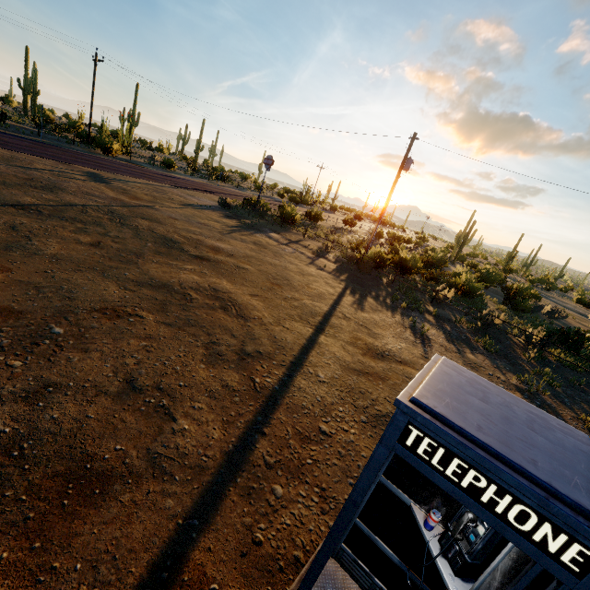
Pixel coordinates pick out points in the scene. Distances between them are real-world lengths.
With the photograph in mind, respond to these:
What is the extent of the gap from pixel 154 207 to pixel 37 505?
47.5 ft

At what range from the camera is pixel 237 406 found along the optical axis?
4.89 meters

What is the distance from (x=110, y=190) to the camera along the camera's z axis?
51.0 feet

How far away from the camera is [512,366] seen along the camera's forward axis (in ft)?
36.8

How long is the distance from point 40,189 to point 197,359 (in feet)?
39.1

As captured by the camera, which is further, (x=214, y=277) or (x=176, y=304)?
(x=214, y=277)

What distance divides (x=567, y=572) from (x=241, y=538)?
2.98 m

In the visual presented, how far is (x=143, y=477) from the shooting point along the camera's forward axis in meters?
3.42

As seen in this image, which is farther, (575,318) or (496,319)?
(575,318)

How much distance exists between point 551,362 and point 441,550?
15.6 metres

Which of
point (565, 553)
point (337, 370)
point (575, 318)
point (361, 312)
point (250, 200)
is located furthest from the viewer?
point (575, 318)

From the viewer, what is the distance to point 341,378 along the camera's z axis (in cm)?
664

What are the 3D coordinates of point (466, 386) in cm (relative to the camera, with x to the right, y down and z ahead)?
(112, 60, 193)

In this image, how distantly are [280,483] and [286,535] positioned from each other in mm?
609

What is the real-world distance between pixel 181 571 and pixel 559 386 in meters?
13.3

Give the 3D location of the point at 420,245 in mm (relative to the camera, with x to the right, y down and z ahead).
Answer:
(22701, -8898, 53219)

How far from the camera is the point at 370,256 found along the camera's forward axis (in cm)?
1916

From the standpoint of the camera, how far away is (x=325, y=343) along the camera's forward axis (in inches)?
312

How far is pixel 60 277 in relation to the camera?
6727mm

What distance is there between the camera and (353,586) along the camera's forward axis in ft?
9.68

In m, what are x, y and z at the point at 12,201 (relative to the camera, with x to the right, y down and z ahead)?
(-9.47, -3.14, 9.89)

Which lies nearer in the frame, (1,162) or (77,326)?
(77,326)

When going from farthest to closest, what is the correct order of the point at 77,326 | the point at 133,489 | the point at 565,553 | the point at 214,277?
the point at 214,277, the point at 77,326, the point at 133,489, the point at 565,553
